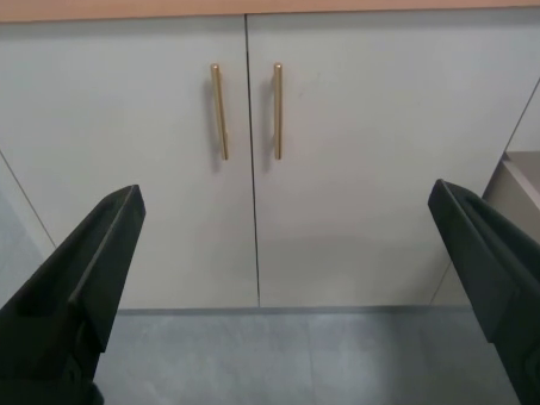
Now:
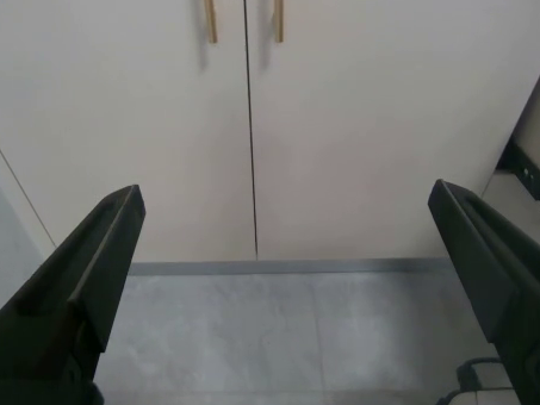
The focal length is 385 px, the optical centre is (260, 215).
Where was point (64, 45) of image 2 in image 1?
[102, 156]
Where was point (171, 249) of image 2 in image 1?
[184, 299]
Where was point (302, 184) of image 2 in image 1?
[297, 250]
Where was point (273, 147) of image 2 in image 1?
[273, 225]
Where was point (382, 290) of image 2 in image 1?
[368, 329]
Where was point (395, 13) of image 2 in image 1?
[372, 133]
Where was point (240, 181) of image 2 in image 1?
[245, 249]
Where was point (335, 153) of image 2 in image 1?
[325, 228]
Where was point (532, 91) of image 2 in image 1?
[488, 183]
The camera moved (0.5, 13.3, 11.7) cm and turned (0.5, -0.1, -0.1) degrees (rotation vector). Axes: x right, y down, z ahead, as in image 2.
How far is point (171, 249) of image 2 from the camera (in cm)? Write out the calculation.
Same point in image 1: (184, 299)
Lens distortion: small
With the camera's turn undone = (184, 299) rotated by (-0.5, 0.1, 0.1) degrees = (184, 302)
Disparity in y = 302 - 249 = 53 px
Pixels from centre = 302 - 215 = 87 px
Depth = (focal length × move down - pixels from centre × move ahead) / disparity = (385 × 13.3 - 87 × 11.7) / 53 = (5120.5 - 1017.9) / 53 = 4102.6 / 53 = 77.4 cm
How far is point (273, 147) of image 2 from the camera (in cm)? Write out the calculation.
Same point in image 1: (273, 225)
Lens distortion: small
With the camera's turn undone = (273, 225) rotated by (-0.5, 0.1, 0.1) degrees = (274, 228)
Disparity in y = 228 - 147 = 81 px
Pixels from centre = 228 - 215 = 13 px
Depth = (focal length × move down - pixels from centre × move ahead) / disparity = (385 × 13.3 - 13 × 11.7) / 81 = (5120.5 - 152.1) / 81 = 4968.4 / 81 = 61.3 cm
